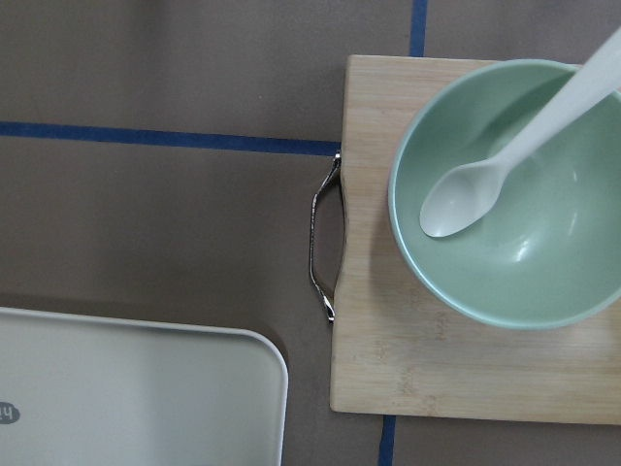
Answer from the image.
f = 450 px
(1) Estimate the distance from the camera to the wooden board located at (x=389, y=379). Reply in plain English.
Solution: Looks like 304 mm.
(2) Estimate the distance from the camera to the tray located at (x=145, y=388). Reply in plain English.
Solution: Looks like 322 mm.
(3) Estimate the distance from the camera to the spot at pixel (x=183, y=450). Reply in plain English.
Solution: Looks like 324 mm.
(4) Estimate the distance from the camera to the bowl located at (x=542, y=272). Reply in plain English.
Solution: Looks like 260 mm.
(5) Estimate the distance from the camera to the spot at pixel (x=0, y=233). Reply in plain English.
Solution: Looks like 319 mm.
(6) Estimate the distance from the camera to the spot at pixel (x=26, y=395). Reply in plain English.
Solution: Looks like 323 mm.
